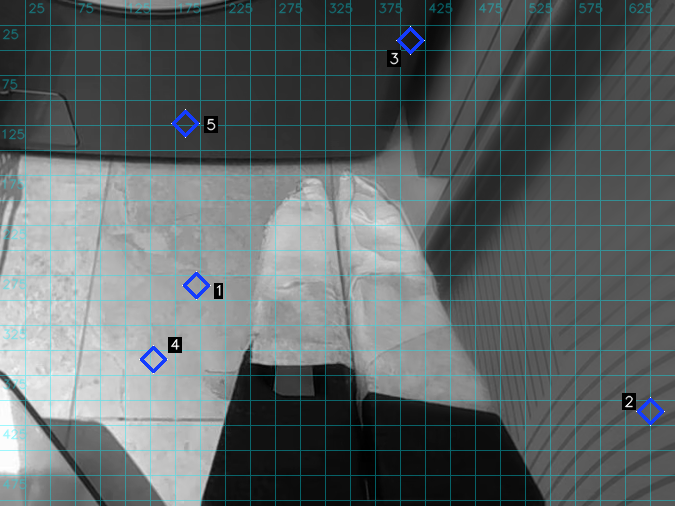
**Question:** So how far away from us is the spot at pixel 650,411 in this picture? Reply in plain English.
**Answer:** Around 11.7 inches.

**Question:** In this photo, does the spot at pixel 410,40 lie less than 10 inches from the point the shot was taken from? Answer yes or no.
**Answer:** No

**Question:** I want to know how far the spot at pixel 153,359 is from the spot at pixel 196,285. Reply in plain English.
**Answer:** Just about 4.6 inches.

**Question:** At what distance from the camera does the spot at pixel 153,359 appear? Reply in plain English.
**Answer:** 30.9 inches, roughly.

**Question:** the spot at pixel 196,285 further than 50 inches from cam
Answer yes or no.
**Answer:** No

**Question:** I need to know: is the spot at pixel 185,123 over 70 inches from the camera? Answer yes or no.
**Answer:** No

